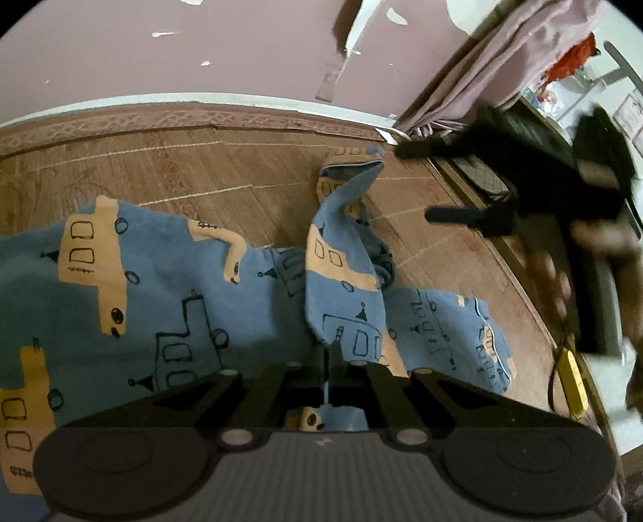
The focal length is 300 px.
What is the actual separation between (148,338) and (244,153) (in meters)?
0.20

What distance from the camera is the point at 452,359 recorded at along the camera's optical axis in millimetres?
268

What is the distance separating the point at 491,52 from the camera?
440 mm

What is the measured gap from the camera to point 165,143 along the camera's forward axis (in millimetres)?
216

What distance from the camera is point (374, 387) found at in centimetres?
8.5

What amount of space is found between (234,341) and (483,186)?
657 millimetres

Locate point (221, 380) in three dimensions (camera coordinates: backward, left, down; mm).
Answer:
(-86, 32, 32)

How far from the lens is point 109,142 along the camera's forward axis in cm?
18.0

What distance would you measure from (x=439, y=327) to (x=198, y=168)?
270 millimetres

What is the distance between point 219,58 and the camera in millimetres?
268

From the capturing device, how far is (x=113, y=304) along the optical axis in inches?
5.13

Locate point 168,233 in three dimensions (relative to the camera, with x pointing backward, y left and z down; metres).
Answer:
(-0.167, 0.096, -0.028)

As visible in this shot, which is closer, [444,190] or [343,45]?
[343,45]

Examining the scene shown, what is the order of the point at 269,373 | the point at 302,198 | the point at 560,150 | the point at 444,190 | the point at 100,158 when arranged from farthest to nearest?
the point at 444,190, the point at 302,198, the point at 100,158, the point at 560,150, the point at 269,373

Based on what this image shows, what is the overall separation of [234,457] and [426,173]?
60.7 centimetres

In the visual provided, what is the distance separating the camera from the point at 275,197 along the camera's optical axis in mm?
256

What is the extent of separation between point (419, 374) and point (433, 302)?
0.22 metres

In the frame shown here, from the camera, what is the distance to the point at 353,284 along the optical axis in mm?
208

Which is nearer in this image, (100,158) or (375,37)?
(100,158)

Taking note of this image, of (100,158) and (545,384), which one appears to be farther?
(545,384)

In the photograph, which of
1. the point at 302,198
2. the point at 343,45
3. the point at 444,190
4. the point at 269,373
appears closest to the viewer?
the point at 269,373

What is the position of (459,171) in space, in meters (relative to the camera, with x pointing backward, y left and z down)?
(-0.623, -0.319, -0.254)

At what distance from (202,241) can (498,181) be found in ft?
2.28
